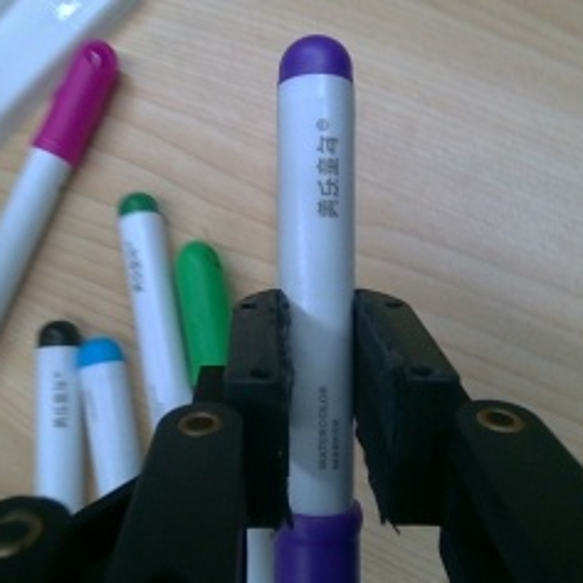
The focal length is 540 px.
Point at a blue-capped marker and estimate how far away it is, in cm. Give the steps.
Location: (102, 364)
Endpoints: (87, 419), (131, 412)
Span in the image = √((131 − 87)² + (419 − 412)²) = 45 px
True span ≈ 1.4 cm
Depth = focal length × true span / span in the image = 540 × 1.4 / 45 = 16.8 cm
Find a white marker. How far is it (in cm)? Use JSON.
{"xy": [58, 146], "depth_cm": 19.2}
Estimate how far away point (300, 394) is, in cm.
9.5
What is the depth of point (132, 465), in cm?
17.0
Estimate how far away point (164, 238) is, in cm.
18.4
